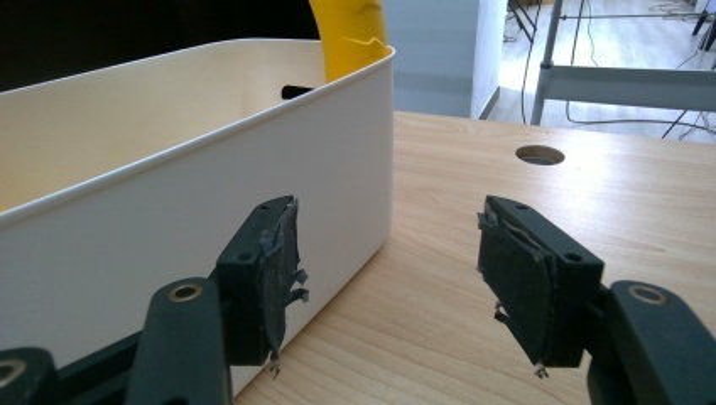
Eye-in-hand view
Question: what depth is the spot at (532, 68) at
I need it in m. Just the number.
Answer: 2.507

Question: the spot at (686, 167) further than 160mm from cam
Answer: yes

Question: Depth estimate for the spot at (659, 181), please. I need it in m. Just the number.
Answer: 0.349

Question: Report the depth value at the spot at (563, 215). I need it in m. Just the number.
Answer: 0.317

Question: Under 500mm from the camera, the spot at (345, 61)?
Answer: yes

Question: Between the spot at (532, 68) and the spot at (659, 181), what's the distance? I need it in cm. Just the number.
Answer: 251.1

